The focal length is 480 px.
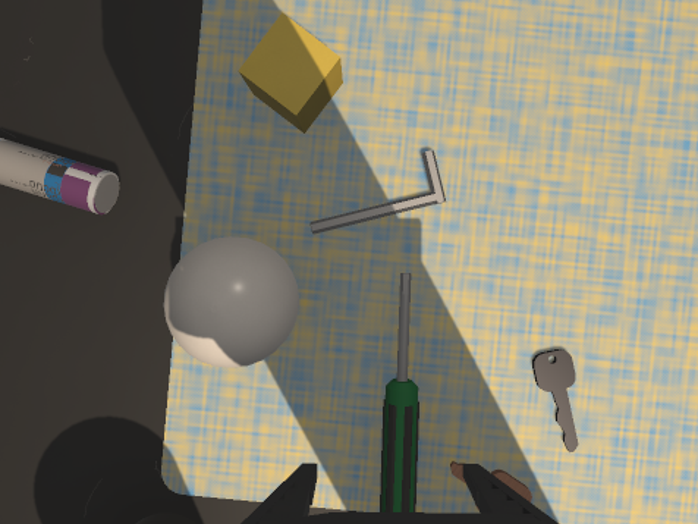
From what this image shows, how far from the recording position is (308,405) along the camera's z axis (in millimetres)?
241

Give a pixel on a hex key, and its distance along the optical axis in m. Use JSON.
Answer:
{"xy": [392, 206], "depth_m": 0.233}

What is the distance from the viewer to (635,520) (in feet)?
0.781

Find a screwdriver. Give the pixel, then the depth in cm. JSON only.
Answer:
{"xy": [401, 423], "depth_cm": 22.4}

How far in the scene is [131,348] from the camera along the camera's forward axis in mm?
244

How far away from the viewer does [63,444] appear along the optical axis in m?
0.245

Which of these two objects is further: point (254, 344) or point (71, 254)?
point (71, 254)

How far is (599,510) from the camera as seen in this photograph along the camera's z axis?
9.39 inches

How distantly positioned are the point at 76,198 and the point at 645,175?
27.2 centimetres

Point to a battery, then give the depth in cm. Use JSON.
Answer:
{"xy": [32, 170], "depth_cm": 22.2}

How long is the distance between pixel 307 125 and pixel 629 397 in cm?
20.8

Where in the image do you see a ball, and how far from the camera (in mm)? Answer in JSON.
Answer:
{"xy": [230, 301], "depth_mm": 184}

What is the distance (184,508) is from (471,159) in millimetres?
226

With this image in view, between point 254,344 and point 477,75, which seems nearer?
point 254,344

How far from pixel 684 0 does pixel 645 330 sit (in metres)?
0.163

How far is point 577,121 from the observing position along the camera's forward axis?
23.6 cm

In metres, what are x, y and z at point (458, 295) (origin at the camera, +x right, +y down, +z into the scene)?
(0.054, 0.017, 0.238)

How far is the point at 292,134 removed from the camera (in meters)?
0.239

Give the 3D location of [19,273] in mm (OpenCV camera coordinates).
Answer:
(-164, 6, 244)

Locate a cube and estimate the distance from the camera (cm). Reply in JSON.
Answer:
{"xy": [292, 72], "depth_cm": 20.7}

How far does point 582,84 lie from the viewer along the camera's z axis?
0.772ft
